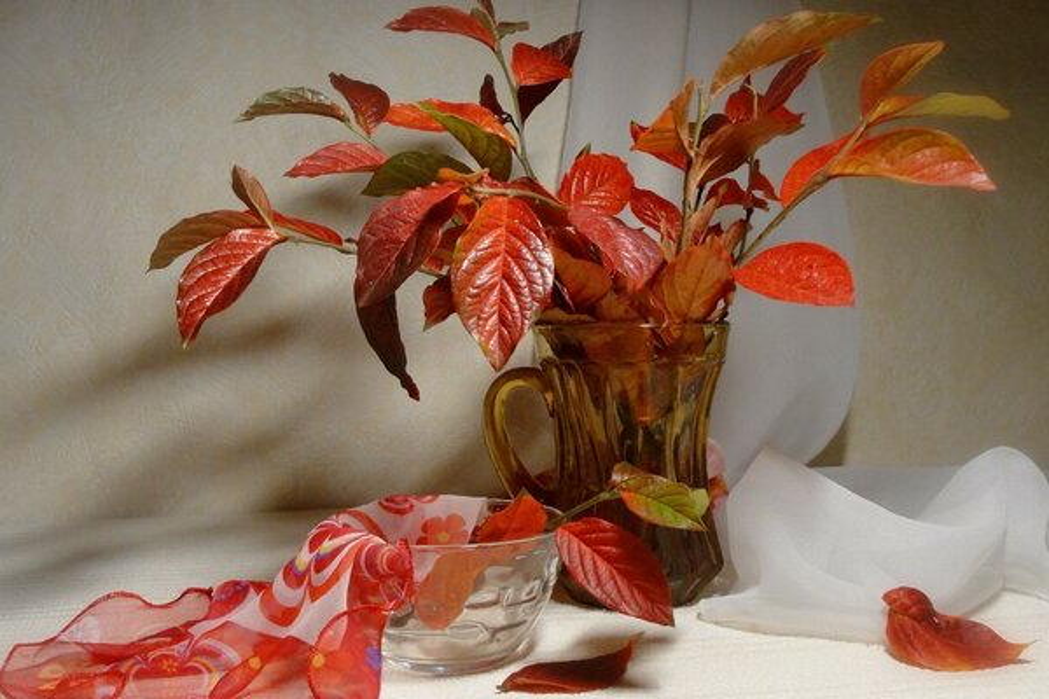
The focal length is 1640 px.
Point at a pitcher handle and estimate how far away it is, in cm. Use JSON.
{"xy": [500, 434], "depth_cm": 94.7}
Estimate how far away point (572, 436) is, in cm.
93.0
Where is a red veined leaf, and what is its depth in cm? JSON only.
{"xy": [500, 275], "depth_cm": 79.5}
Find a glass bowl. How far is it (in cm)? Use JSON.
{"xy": [471, 603], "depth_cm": 82.1}
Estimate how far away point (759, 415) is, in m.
1.168
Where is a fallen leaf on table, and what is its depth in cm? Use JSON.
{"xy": [941, 636], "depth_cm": 84.6}
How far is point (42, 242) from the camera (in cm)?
113.5
